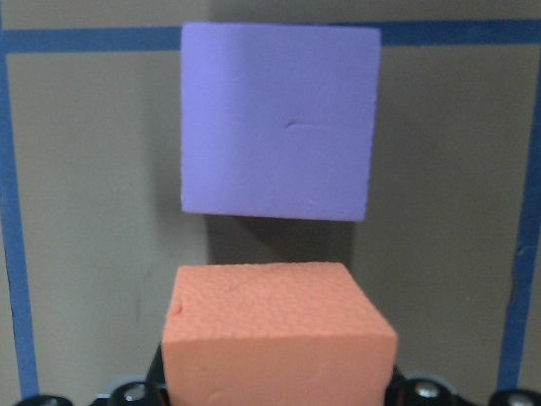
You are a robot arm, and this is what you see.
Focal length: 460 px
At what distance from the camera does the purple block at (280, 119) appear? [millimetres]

The purple block at (280, 119) sits about 145 millimetres away.

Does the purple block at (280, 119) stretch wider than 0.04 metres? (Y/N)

Y

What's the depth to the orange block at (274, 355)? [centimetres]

Around 11.4 centimetres.

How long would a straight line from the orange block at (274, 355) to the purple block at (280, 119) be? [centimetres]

Somewhere around 7.3 centimetres.

